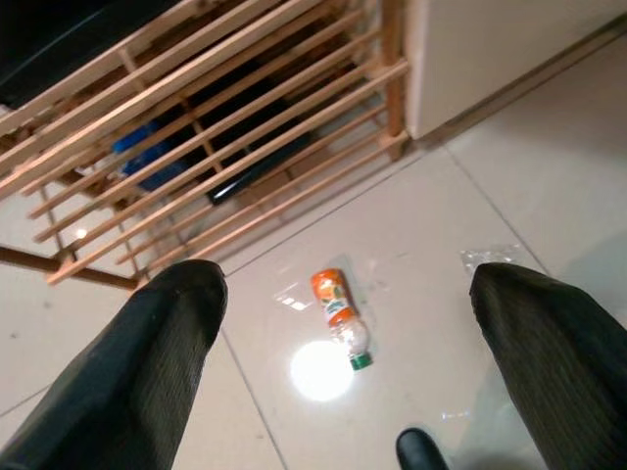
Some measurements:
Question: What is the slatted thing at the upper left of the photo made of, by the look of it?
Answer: Light brown wood

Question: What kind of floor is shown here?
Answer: Pale, shiny tiles

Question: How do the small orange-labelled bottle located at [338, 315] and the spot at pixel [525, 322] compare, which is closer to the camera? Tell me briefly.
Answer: The spot at pixel [525, 322] is closer.

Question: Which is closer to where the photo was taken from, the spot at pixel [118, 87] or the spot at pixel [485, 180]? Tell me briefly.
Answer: The spot at pixel [118, 87], it seems.

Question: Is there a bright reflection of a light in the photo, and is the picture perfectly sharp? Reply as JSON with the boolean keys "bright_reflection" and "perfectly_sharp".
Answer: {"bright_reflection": true, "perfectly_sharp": false}

